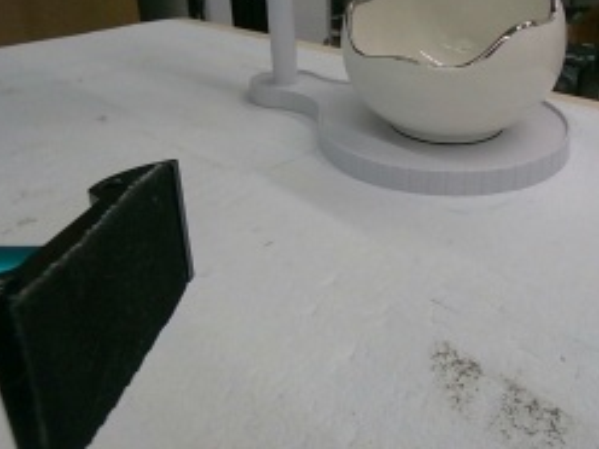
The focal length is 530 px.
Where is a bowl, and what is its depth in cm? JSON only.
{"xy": [455, 32], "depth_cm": 36.5}
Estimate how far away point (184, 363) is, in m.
0.185
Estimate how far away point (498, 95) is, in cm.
28.1
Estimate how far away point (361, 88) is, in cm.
31.1
